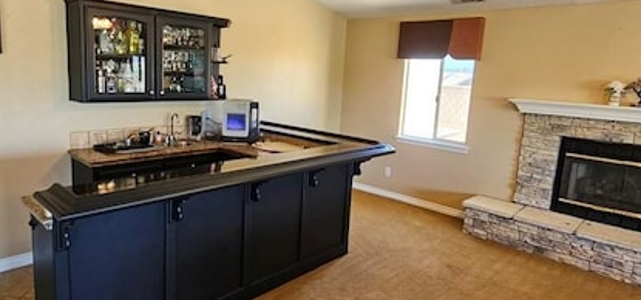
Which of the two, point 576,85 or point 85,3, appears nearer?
point 85,3

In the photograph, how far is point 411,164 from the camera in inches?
205

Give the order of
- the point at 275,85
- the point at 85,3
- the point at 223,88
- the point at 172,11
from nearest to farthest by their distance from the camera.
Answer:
the point at 85,3, the point at 172,11, the point at 223,88, the point at 275,85

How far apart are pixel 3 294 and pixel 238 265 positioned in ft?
5.12

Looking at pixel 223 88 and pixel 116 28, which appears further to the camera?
pixel 223 88

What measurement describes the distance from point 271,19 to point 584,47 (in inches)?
117

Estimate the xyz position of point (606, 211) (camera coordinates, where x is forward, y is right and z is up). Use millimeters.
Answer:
(4072, 2549, -536)

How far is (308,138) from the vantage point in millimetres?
3648

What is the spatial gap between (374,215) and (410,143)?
1.06m

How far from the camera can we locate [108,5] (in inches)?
115

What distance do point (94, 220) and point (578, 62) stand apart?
413cm

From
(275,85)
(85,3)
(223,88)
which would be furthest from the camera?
(275,85)

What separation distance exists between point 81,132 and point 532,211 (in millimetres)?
4050

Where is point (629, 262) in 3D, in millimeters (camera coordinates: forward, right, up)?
(3538, 2370, -855)

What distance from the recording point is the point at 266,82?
4.61 meters

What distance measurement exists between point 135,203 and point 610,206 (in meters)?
4.07

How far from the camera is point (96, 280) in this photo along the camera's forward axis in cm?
195

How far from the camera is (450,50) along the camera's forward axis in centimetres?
469

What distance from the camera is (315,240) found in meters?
3.25

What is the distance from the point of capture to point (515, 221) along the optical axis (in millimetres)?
4053

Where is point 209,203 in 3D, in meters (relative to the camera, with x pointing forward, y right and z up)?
(2.37, -0.63, -0.30)

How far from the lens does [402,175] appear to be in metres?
5.30

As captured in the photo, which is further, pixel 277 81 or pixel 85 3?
pixel 277 81
